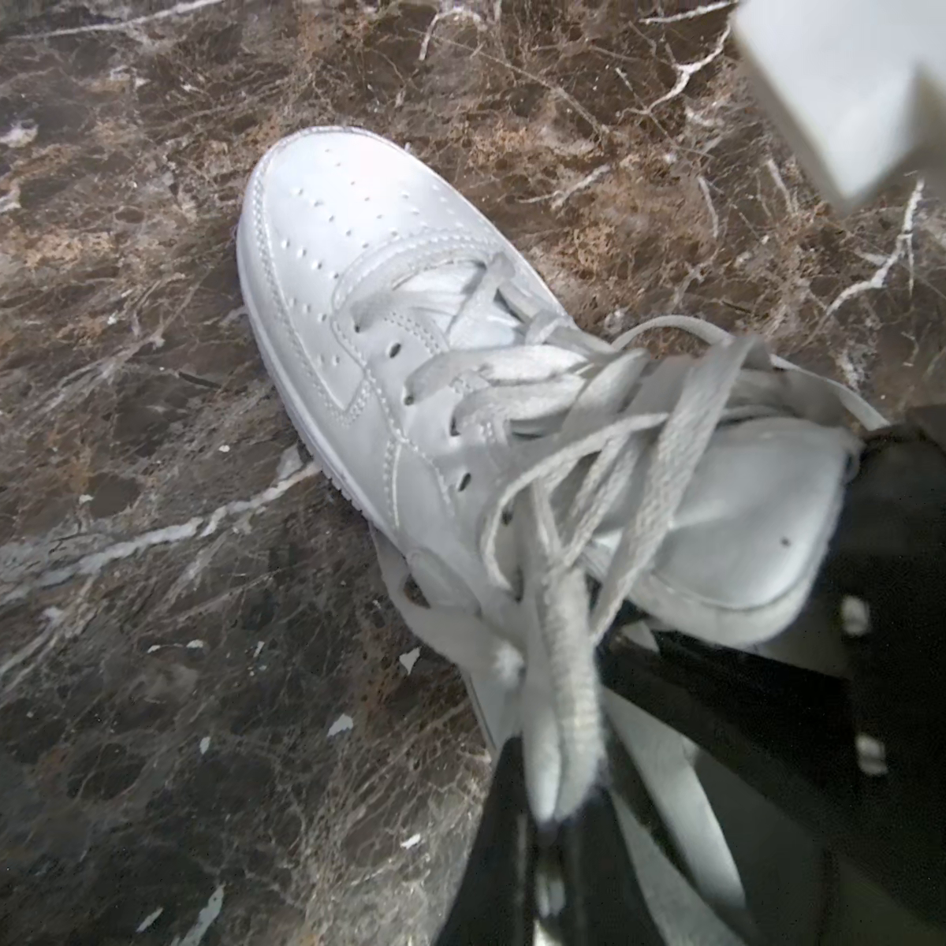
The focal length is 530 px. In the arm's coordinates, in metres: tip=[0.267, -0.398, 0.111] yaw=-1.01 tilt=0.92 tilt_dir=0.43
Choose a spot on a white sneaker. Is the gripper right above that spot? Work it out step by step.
White sneaker: at (420, 359)
Going straight down, the gripper lands at: (489, 742)
Error right in the image ≈ -0.029 m
Error up in the image ≈ 0.093 m
Image right, in the arm's axes = (cos(yaw), sin(yaw)) = (cos(-1.01), sin(-1.01)) = (0.532, -0.847)
Image up, in the arm's axes = (-sin(yaw), cos(yaw)) = (0.847, 0.532)
Move = error right · image right + error up · image up = -0.029 · (0.532, -0.847) + 0.093 · (0.847, 0.532) = (0.063, 0.074) m
New position = tip + move = (0.267, -0.398) + (0.063, 0.074) = (0.330, -0.324) m
Distance to move = √(0.063² + 0.074²) = 0.097 m
Lined up (within 0.02 m)? 0.097 ≥ 0.02, so no
